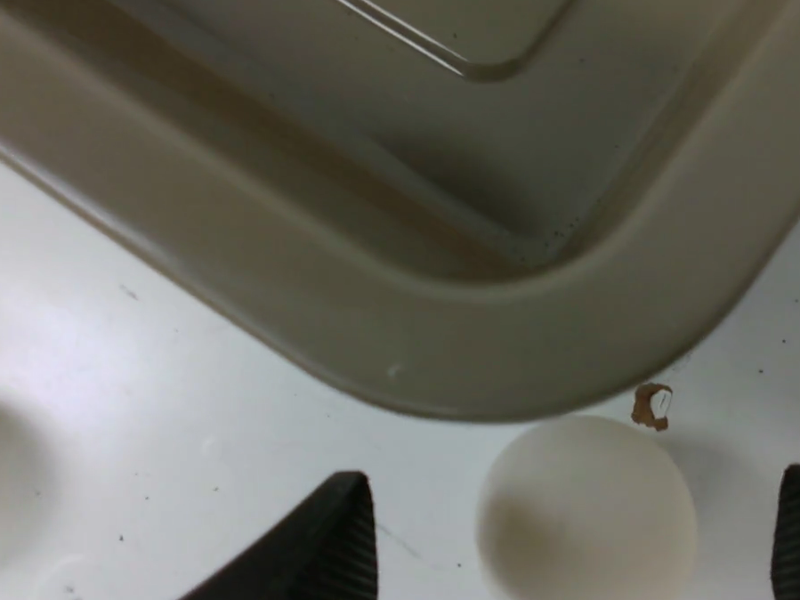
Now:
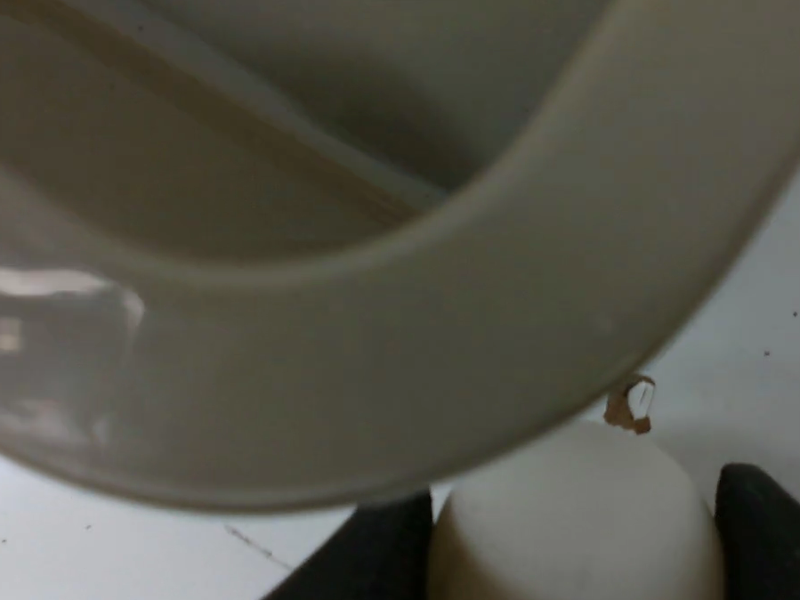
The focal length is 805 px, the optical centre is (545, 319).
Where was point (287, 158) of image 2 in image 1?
[388, 204]
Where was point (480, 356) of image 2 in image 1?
[603, 339]
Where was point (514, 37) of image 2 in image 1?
[571, 118]
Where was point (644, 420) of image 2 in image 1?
[663, 420]
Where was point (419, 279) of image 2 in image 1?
[570, 295]
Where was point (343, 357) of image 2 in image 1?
[527, 336]
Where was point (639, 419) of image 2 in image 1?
[659, 419]
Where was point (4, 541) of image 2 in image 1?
[146, 499]
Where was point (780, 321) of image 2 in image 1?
[773, 349]
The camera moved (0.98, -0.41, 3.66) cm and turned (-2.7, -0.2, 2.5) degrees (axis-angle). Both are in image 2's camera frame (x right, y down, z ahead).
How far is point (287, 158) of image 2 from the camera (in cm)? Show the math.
Match in image 1: (388, 204)
Lens distortion: small
Without the rotation = (388, 204) rotated by (2.7, 0.2, -2.5) degrees = (384, 172)
Parallax in x = 384 - 287 = 97 px
Pixels from centre = 384 - 545 = -161 px
Depth = (focal length * move right - pixels from centre * move ahead) / parallax = (805 * 0.98 - (-161) * 3.66) / 97 = (788.9 - (-589.26)) / 97 = 1378.16 / 97 = 14.2 cm
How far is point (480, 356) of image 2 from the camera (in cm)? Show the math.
Match in image 1: (603, 339)
Lens distortion: small
Without the rotation = (603, 339) rotated by (2.7, 0.2, -2.5) degrees = (606, 298)
Parallax in x = 606 - 480 = 126 px
Pixels from centre = 606 - 545 = 61 px
Depth = (focal length * move right - pixels from centre * move ahead) / parallax = (805 * 0.98 - 61 * 3.66) / 126 = (788.9 - 223.26) / 126 = 565.64 / 126 = 4.5 cm
